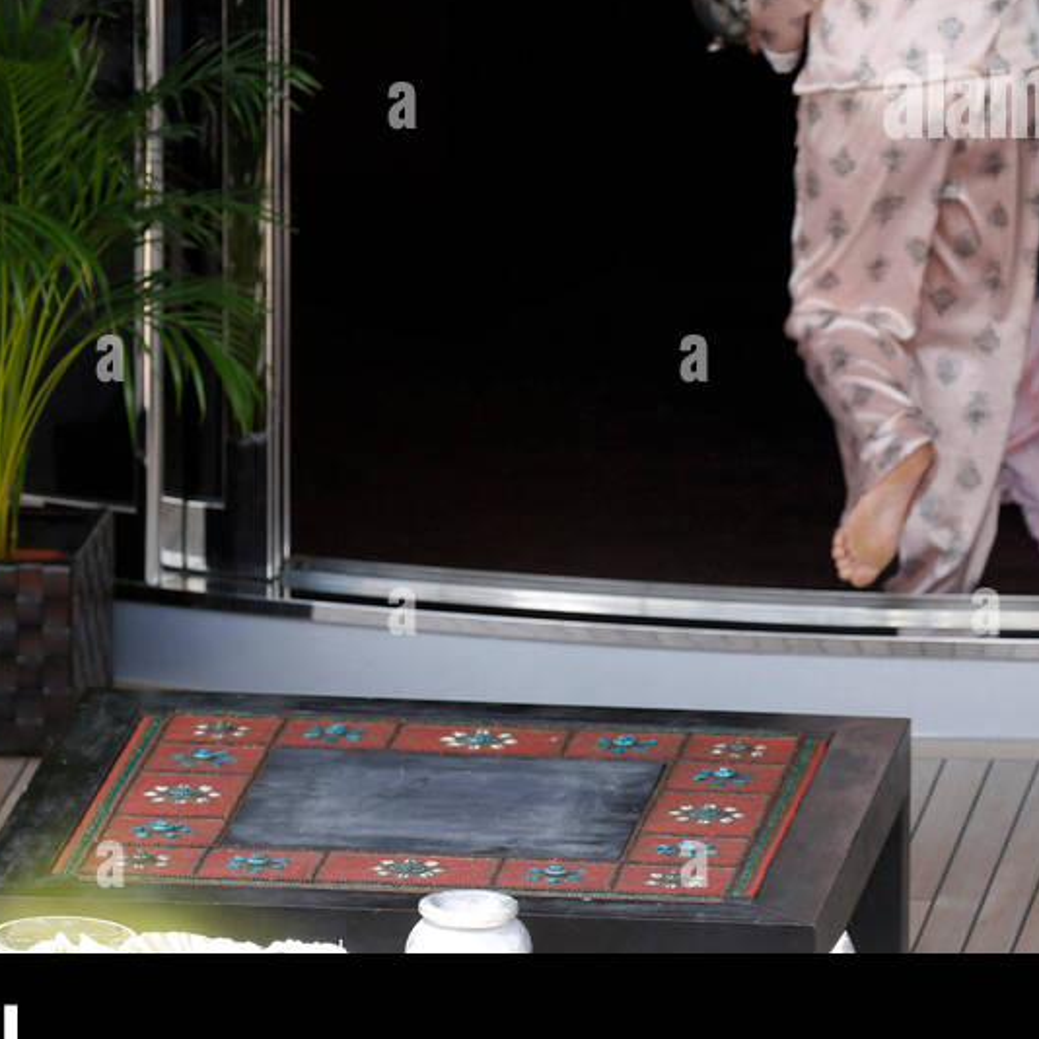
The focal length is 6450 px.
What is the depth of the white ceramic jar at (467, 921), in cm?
650.8
